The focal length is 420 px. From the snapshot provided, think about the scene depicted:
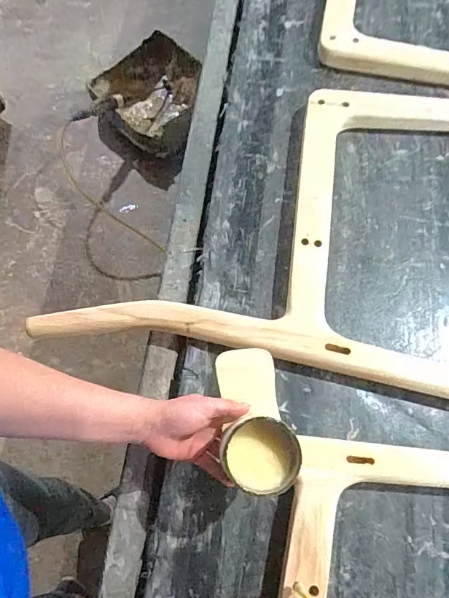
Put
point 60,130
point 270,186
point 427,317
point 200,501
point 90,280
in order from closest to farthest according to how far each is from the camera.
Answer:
point 200,501
point 427,317
point 270,186
point 90,280
point 60,130

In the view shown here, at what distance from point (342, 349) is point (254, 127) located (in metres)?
0.430

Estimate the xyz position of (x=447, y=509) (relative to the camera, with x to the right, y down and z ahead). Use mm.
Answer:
(283, 273, 518)

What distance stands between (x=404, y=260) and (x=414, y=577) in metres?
0.442

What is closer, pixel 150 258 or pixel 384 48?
pixel 384 48

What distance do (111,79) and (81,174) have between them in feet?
1.141

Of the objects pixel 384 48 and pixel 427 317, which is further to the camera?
pixel 384 48

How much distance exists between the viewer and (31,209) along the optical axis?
4.978 ft

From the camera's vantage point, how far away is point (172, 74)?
1.684 m

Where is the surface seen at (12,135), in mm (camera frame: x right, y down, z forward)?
(-782, -578, 1607)

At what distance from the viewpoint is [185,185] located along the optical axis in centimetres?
75.9

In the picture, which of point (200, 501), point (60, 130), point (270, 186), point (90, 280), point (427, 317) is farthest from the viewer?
point (60, 130)

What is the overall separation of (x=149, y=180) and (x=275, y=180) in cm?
96.7

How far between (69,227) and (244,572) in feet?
4.278

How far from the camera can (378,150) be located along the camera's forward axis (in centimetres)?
76.5

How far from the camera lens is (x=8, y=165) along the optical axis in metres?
1.577

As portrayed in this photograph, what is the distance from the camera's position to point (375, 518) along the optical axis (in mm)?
508

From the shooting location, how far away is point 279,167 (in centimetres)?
75.6

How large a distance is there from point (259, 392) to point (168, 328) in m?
0.162

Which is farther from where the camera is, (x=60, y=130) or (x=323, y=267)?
(x=60, y=130)

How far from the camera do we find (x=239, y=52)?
0.864 metres

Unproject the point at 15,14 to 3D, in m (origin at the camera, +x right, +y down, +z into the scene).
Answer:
(-0.806, -1.054, 1.752)

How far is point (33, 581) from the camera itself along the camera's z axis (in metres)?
0.998
